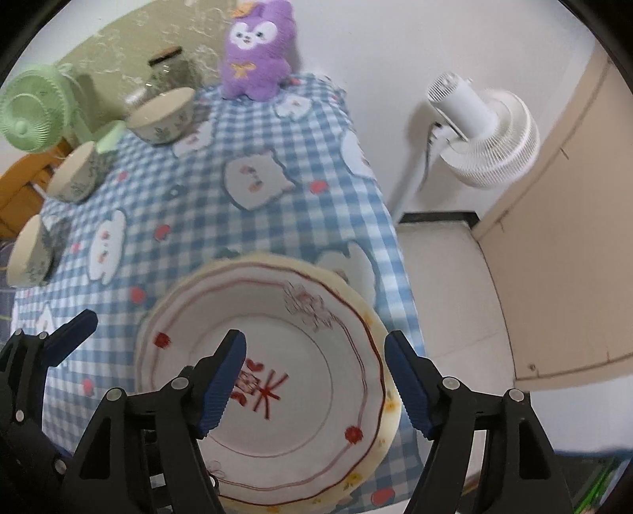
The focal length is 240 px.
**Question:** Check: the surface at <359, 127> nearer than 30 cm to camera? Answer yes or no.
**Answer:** no

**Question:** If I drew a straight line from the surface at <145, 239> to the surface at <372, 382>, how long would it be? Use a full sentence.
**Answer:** Between the surface at <145, 239> and the surface at <372, 382>, the distance is 28.8 cm.

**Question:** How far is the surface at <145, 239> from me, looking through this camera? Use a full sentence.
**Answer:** The scene depth at the surface at <145, 239> is 24.4 cm.

